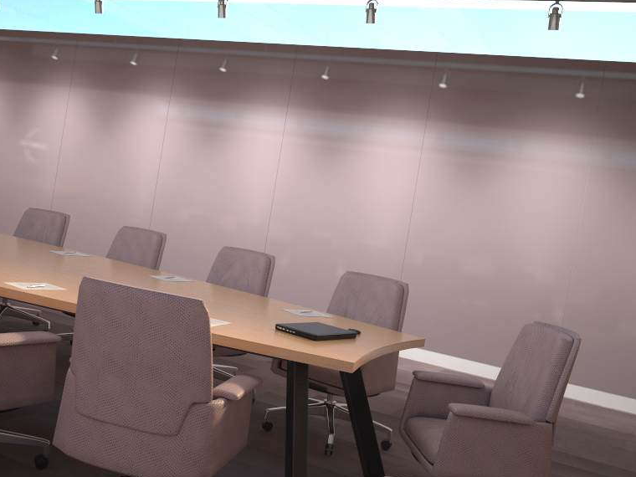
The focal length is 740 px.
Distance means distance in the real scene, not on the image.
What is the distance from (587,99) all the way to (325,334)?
4621 mm

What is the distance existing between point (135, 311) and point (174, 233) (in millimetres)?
6199

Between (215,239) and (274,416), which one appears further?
(215,239)

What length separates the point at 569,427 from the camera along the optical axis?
5.66 meters

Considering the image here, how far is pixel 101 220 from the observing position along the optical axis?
8.96m

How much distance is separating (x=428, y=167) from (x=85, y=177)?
432 centimetres

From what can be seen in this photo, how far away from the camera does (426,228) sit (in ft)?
24.1

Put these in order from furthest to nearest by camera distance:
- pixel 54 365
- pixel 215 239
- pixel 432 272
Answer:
pixel 215 239 → pixel 432 272 → pixel 54 365

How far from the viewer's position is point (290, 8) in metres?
8.38

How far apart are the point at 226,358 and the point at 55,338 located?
10.1 ft

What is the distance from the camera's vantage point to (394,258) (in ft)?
24.5

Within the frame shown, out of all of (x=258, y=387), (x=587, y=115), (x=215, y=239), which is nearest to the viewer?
(x=258, y=387)

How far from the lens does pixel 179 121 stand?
28.0 ft

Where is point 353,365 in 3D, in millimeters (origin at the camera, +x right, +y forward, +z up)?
(133, 2826, -478)

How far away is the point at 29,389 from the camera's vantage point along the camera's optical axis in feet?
9.79

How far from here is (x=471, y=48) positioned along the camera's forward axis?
755cm

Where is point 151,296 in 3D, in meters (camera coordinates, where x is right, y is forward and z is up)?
(-0.54, 2.41, -0.19)

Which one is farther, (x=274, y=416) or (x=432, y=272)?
(x=432, y=272)

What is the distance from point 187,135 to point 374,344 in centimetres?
572

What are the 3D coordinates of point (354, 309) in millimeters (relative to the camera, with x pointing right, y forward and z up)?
(223, 4607, -435)

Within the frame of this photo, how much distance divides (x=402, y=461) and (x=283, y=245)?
4.05 metres

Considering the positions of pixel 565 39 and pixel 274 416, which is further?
pixel 565 39

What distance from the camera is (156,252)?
5376mm
